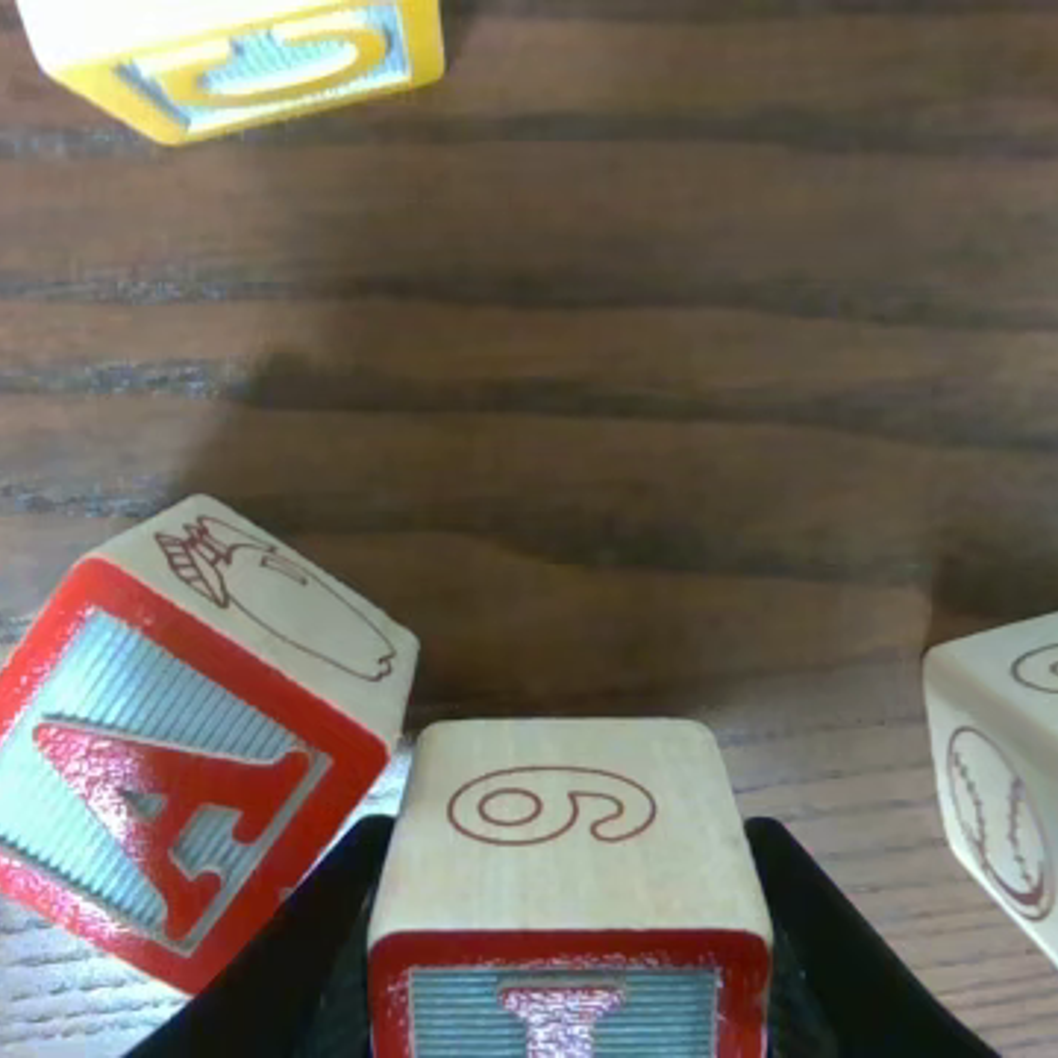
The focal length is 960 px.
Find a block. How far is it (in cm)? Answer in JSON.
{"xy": [160, 765], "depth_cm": 8.0}
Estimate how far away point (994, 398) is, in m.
0.109
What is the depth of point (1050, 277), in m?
0.107
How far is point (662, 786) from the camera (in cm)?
8.6
